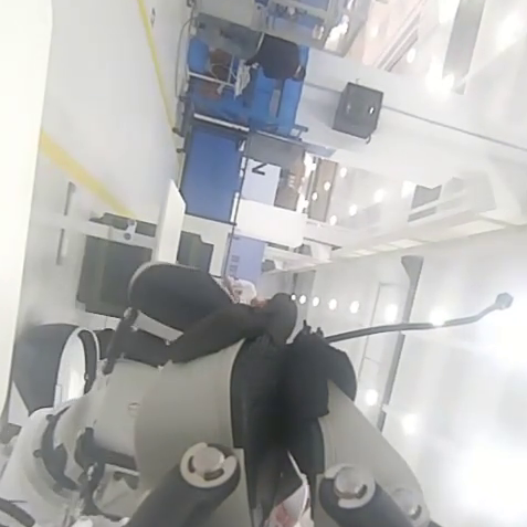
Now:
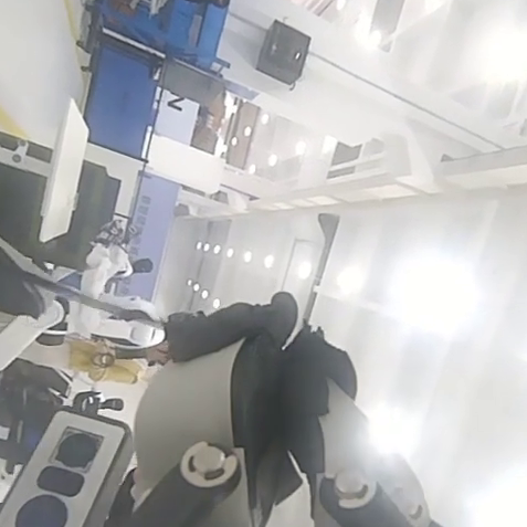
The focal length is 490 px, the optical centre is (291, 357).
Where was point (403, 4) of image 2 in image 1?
[475, 47]
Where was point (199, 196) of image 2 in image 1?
[284, 250]
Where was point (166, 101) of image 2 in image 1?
[250, 168]
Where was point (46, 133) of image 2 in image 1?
[151, 211]
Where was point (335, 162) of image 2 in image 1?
[415, 205]
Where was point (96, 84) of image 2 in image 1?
[189, 162]
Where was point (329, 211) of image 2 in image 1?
[413, 253]
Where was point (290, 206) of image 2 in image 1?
[372, 251]
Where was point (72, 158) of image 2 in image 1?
[172, 230]
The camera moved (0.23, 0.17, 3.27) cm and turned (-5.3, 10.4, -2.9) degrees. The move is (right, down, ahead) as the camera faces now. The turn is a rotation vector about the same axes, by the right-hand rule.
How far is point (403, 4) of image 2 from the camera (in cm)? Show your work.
In image 1: (475, 47)
Lens distortion: small
Without the rotation = (475, 47) rotated by (5.3, -10.4, 2.9) degrees = (404, 7)
Parallax in y = 7 - 4 = 3 px, too small to triangulate
Depth ≈ 586.8 cm
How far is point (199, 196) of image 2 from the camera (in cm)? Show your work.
In image 1: (284, 250)
Lens distortion: small
Without the rotation = (284, 250) rotated by (5.3, -10.4, 2.9) degrees = (199, 196)
Parallax in x = 199 - 199 = 0 px, too small to triangulate
Depth ≈ 675.8 cm
